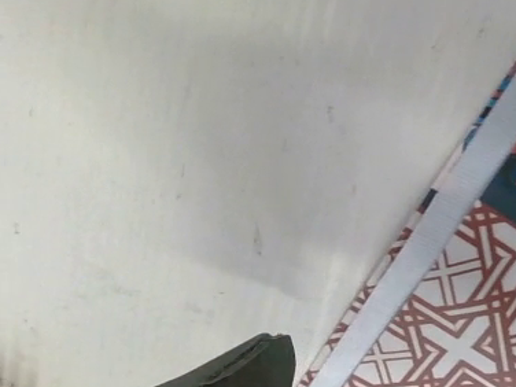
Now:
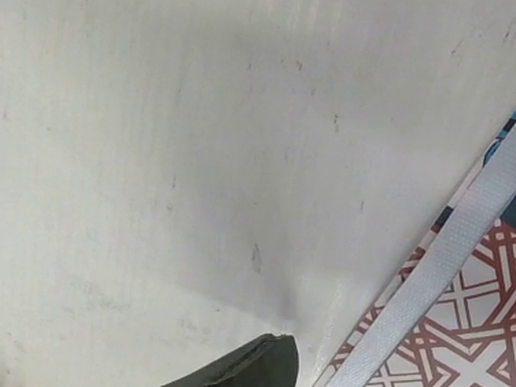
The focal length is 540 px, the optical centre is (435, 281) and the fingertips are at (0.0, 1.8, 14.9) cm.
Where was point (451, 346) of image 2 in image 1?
[438, 323]
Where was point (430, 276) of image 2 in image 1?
[417, 255]
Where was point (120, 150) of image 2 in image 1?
[133, 142]
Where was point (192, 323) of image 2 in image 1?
[197, 306]
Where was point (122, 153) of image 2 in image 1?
[136, 145]
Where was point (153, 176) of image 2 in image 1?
[163, 166]
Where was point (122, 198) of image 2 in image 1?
[135, 187]
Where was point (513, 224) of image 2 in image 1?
[492, 205]
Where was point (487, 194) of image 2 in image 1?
[467, 177]
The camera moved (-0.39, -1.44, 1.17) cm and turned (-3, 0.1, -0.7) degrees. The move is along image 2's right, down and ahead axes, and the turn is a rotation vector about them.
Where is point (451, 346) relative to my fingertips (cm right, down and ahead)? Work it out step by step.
Match in image 1: (438, 323)
Lens distortion: small
With the camera's turn undone = (438, 323) rotated by (3, -0.1, 0.7) degrees = (437, 295)
Shift in y = 295 - 346 = -51 px
Pixels from centre = 295 - 281 = 14 px
Depth = (focal length · move down - pixels from centre · move ahead) / shift = (540 · (-1.44) - 14 · 1.17) / (-51) = (-777.6 - 16.38) / (-51) = -793.98 / (-51) = 15.6 cm
Right of the camera = (x - centre x) · depth / focal length = (451 - 435) · 15.6 / 540 = 0.5 cm
Down from the camera = (y - centre y) · depth / focal length = (346 - 281) · 15.6 / 540 = 1.9 cm
Offset = (right, down, depth) - fingertips = (0.5, 1.9, 15.6) - (0.0, 1.8, 14.9) = (0.5, 0.1, 0.7) cm
Would closing now pinch that exact spot? yes
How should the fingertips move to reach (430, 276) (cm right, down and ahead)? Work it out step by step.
Match in image 1: (417, 255)
Lens distortion: small
With the camera's turn undone = (417, 255) rotated by (3, -0.1, 0.7) degrees = (416, 226)
Shift in y = 226 - 276 = -50 px
Pixels from centre = 226 - 281 = -55 px
Depth = (focal length · move down - pixels from centre · move ahead) / shift = (540 · (-1.44) - (-55) · 1.17) / (-50) = (-777.6 - (-64.35)) / (-50) = -713.25 / (-50) = 14.3 cm
Right of the camera = (x - centre x) · depth / focal length = (430 - 435) · 14.3 / 540 = -0.1 cm
Down from the camera = (y - centre y) · depth / focal length = (276 - 281) · 14.3 / 540 = -0.1 cm
Offset = (right, down, depth) - fingertips = (-0.1, -0.1, 14.3) - (0.0, 1.8, 14.9) = (-0.1, -1.9, -0.6) cm
Would closing now pinch that exact spot? maybe
